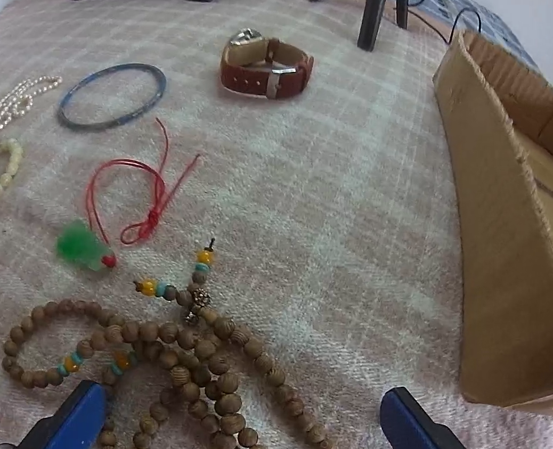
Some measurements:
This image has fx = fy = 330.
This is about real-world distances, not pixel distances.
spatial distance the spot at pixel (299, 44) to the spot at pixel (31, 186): 8.7 in
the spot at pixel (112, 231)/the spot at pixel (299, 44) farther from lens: The spot at pixel (299, 44)
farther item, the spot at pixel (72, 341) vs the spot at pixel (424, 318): The spot at pixel (424, 318)
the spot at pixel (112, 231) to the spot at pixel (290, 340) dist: 3.4 in
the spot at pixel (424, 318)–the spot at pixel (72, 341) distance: 5.8 in
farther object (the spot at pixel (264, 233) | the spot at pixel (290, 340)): The spot at pixel (264, 233)
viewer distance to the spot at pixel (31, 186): 5.4 in
